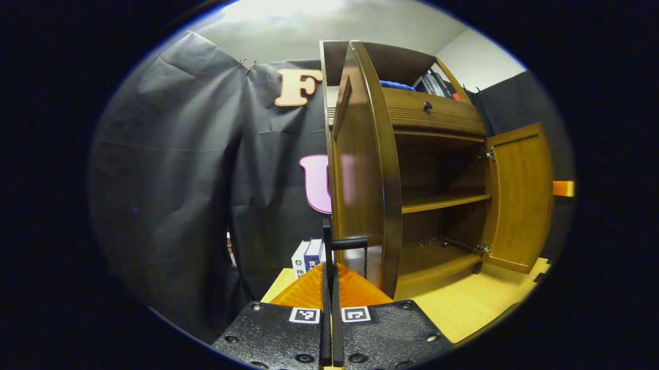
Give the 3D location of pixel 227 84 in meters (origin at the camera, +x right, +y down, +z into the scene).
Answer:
(-0.474, -0.554, 0.512)

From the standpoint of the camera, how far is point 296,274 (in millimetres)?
350

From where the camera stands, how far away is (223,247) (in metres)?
0.482

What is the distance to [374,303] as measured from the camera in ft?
0.225

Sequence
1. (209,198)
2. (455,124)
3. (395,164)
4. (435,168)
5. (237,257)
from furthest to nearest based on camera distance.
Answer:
(435,168) > (237,257) > (209,198) > (455,124) > (395,164)

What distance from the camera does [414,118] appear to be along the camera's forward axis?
13.48 inches

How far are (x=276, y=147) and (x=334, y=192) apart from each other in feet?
1.525

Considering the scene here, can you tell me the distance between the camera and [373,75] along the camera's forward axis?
0.131 m

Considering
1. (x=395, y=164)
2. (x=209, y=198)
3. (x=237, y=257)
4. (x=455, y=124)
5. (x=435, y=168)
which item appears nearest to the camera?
(x=395, y=164)

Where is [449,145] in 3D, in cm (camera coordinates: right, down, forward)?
(43.6, -17.2, 45.7)

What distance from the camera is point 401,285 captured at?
41.2 centimetres

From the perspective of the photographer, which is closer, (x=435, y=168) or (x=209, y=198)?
(x=209, y=198)

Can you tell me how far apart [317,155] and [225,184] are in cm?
40.5

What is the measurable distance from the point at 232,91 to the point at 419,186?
40.04 inches

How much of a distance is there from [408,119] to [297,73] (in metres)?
0.757

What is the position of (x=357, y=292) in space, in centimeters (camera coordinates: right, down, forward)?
(1.9, 7.6, 8.5)

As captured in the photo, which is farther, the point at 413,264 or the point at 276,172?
the point at 276,172

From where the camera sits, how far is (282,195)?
2.285ft

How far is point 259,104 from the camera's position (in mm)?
678

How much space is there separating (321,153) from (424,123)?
48.1 centimetres

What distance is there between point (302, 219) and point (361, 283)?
25.01 inches

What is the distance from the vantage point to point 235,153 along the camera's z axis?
0.561 m

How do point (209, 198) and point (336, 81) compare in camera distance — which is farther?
point (336, 81)
